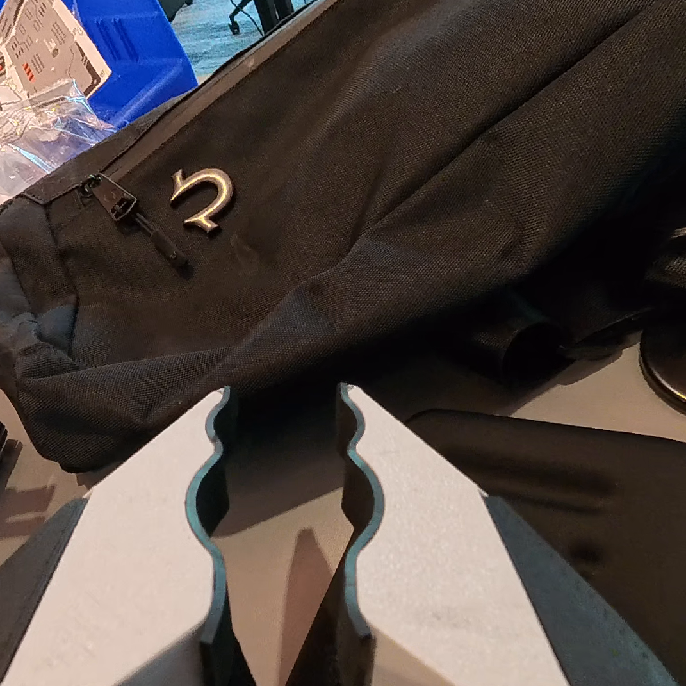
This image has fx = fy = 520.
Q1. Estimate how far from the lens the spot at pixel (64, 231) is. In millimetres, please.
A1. Around 252 mm.

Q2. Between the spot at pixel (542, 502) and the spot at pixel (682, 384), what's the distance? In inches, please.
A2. Looks like 2.8 in.

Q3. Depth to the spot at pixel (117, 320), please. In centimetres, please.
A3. Around 22.7 cm.

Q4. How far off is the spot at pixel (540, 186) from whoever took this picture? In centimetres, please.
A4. About 17.8 cm.

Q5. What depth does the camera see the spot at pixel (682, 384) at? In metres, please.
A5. 0.189 m.

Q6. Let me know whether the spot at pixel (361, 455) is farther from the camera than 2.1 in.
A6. Yep

